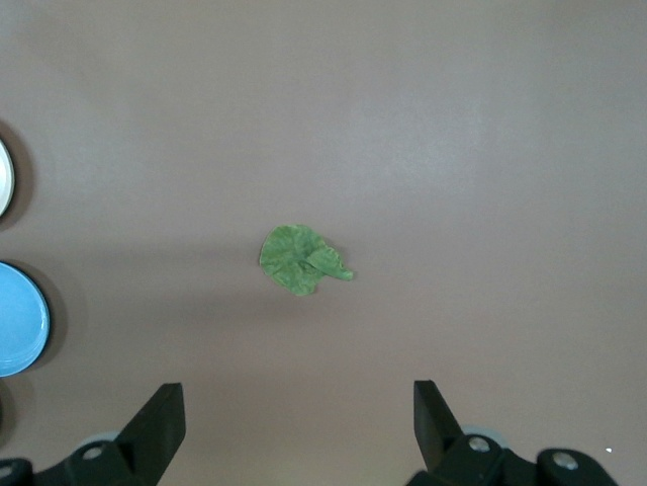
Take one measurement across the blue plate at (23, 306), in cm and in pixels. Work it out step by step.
Physical size ≈ 16.2 cm
Edge pixels: (24, 274), (24, 369)
Size in the image = 369 − 274 = 95 px
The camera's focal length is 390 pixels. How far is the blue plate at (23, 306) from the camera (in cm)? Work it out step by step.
Depth = focal length × physical size / size in the image = 390 × 16.2 / 95 = 66.5 cm
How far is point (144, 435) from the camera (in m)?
0.12
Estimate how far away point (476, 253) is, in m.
0.61
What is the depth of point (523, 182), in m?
0.59
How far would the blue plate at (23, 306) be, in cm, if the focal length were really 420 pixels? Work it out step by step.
Depth = focal length × physical size / size in the image = 420 × 16.2 / 95 = 71.6 cm
